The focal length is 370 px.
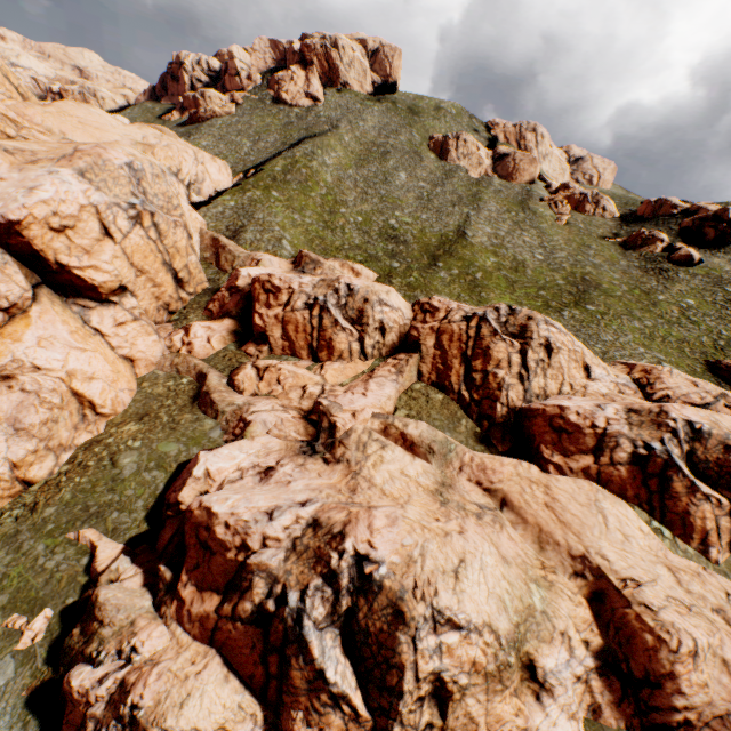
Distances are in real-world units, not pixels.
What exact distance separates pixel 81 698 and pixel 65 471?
1554 centimetres

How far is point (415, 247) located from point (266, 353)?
32.5 metres

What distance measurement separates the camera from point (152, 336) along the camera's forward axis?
35594mm

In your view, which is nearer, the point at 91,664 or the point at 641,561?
the point at 91,664

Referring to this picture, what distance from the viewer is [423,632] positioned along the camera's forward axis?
1509 centimetres

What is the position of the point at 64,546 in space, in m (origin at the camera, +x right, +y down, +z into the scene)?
(-18.09, 10.88, 21.97)

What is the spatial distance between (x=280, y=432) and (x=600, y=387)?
29.3m

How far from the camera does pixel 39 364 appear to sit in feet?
89.9

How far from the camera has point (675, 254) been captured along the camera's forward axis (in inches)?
2229

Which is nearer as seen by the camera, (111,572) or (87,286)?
(111,572)

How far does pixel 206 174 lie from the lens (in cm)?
5844

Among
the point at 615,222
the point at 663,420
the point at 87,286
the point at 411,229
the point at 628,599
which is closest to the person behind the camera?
the point at 628,599

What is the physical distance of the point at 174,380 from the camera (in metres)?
34.1

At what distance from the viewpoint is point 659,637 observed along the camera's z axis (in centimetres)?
1719

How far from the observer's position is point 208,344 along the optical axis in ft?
123

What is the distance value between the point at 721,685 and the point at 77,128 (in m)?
71.3

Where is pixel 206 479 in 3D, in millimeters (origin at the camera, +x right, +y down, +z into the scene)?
(-10422, 7433, 23906)

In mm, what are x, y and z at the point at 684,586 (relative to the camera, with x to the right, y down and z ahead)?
(17455, 12084, 19984)

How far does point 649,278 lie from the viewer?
54594 millimetres

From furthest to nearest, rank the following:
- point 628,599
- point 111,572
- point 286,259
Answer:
point 286,259, point 111,572, point 628,599

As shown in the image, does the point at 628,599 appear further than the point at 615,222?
No

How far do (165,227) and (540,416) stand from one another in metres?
39.9

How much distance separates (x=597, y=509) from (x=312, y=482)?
1839cm
